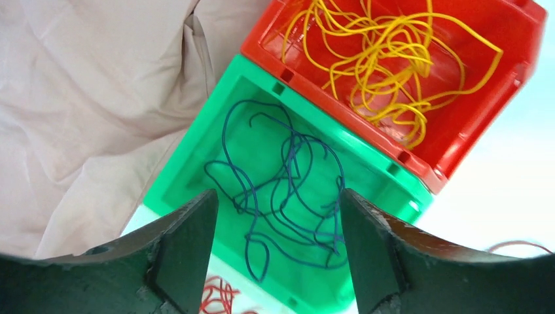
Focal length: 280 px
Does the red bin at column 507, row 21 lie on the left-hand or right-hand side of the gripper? Right
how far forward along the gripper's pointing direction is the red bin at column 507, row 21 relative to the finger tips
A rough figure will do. Approx. 10 centimeters
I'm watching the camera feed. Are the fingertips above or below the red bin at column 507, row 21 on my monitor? Below
